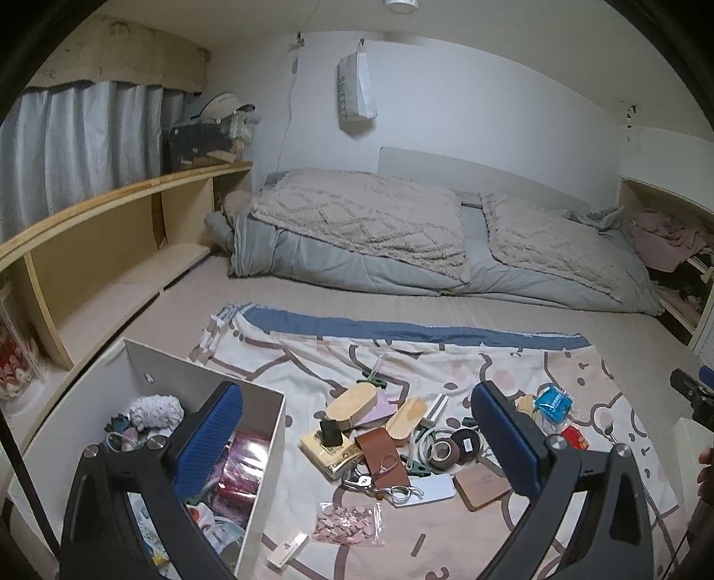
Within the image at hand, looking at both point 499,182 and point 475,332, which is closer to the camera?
point 475,332

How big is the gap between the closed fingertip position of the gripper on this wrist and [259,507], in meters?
0.180

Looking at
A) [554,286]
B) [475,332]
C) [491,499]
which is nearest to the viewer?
[491,499]

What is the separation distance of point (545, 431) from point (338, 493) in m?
0.332

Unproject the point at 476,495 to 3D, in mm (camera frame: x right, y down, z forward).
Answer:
(159, 246, 268)

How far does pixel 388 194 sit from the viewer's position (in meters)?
0.900

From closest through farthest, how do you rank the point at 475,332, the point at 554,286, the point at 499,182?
the point at 475,332, the point at 554,286, the point at 499,182

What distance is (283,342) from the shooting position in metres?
0.496

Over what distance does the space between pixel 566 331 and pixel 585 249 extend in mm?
436

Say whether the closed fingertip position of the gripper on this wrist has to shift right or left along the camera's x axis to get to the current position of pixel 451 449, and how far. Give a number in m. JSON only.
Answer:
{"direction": "right", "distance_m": 0.131}

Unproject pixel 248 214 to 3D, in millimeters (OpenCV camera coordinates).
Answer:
(-307, -265, 729)

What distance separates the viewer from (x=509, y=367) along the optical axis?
0.481 meters

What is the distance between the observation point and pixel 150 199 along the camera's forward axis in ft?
2.433

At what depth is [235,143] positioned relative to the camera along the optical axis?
0.832m

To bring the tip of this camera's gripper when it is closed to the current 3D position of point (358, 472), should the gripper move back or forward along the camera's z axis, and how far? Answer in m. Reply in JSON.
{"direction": "forward", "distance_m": 0.175}

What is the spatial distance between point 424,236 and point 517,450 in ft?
2.601

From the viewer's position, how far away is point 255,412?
31.0cm

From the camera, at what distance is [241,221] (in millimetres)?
724

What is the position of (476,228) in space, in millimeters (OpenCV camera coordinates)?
(463, -294, 939)

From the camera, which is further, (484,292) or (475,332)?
(484,292)

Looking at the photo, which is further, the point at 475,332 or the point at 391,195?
the point at 391,195

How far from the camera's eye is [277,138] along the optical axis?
0.991 m

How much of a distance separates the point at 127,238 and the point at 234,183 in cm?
58.3

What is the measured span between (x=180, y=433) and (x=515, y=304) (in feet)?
3.022

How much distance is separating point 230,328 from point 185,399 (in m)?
0.190

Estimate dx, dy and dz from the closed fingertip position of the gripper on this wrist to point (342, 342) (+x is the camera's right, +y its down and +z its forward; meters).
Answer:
(-0.023, 0.034, 0.384)

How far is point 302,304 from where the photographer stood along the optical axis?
0.686 metres
